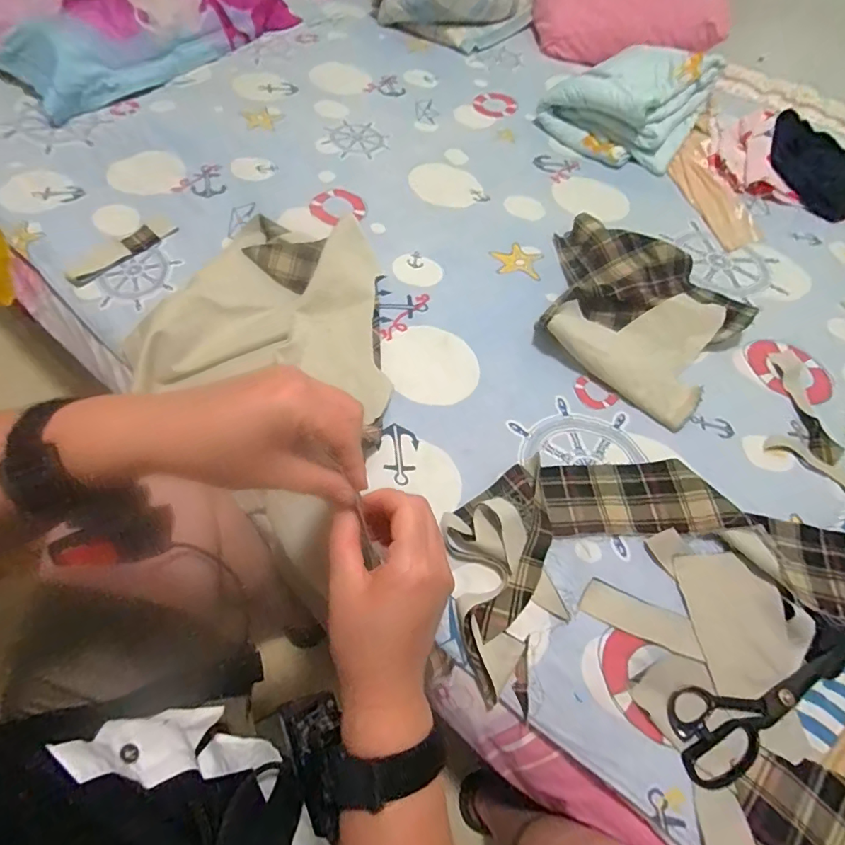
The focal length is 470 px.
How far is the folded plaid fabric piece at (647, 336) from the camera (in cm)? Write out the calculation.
Opposite edges: (554, 235), (719, 344)
Real size ≈ 32.2 cm
Apparent size = √((719 - 554)² + (344 - 235)²) = 198 px
Depth = focal length × real size / apparent size = 470 × 32.2 / 198 = 76.4 cm
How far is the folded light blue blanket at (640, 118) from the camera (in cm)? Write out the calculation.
Opposite edges: (537, 108), (705, 107)
Real size ≈ 38.9 cm
Apparent size = √((705 - 537)² + (108 - 107)²) = 168 px
Depth = focal length × real size / apparent size = 470 × 38.9 / 168 = 108.8 cm
